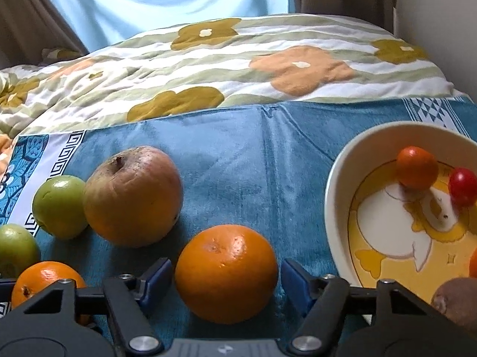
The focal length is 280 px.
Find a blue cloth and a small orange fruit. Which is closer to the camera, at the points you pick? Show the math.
Blue cloth: pixel (108, 7), depth ≈ 118.1 cm
Small orange fruit: pixel (227, 268), depth ≈ 13.5 cm
Comparison: 13.5 < 118.1
Closer to the camera: small orange fruit
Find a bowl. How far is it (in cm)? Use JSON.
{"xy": [423, 243], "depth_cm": 16.0}
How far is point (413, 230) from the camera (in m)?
0.168
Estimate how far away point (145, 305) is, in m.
0.093
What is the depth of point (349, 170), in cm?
18.5
